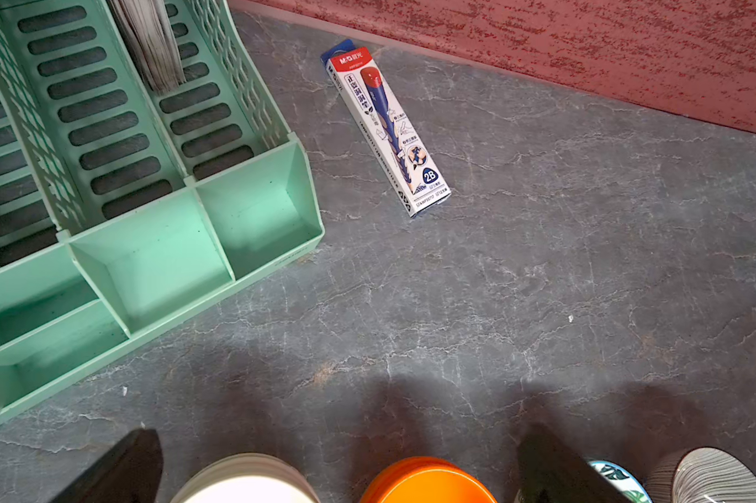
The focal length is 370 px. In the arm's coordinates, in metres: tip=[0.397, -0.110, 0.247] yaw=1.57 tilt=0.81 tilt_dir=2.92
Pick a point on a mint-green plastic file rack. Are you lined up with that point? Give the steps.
Mint-green plastic file rack: at (8, 241)
Going straight down, the gripper lands at: (274, 388)
Offset right in the picture ≈ -0.214 m
Offset up in the picture ≈ 0.105 m
Picture right, in the arm's axes = (cos(yaw), sin(yaw)) = (cos(1.57), sin(1.57)) = (0.001, 1.000)
Picture up, in the arm's axes = (-sin(yaw), cos(yaw)) = (-1.000, 0.001)
Move = offset right × picture right + offset up × picture up = -0.214 × (0.001, 1.000) + 0.105 × (-1.000, 0.001) = (-0.105, -0.214) m
Goal = tip + move = (0.397, -0.110) + (-0.105, -0.214) = (0.292, -0.324) m
Length of the move = √((-0.105)² + (-0.214)²) = 0.238 m
Lined up (within 0.02 m)? 0.238 ≥ 0.02, so no
